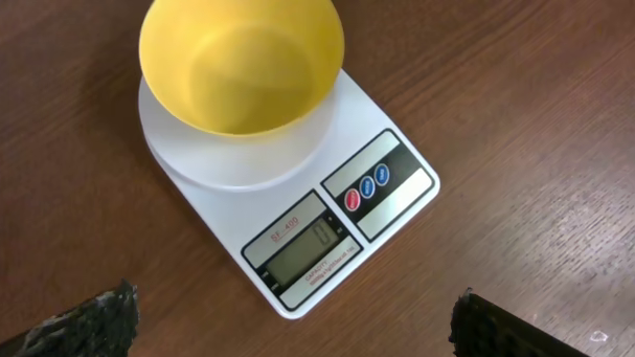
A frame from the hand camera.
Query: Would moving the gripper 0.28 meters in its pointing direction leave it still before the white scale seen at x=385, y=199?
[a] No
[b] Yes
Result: [a]
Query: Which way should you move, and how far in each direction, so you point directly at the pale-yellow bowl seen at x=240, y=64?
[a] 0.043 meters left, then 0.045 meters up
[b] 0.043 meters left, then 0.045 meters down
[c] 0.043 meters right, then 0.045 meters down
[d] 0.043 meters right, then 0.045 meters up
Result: [a]
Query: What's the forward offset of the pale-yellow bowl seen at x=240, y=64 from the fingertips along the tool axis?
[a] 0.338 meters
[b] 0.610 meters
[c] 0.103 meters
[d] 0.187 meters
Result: [d]
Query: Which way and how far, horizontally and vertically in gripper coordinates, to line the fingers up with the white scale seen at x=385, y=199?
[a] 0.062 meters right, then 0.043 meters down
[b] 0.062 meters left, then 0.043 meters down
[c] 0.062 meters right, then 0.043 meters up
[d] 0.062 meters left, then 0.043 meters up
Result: [a]
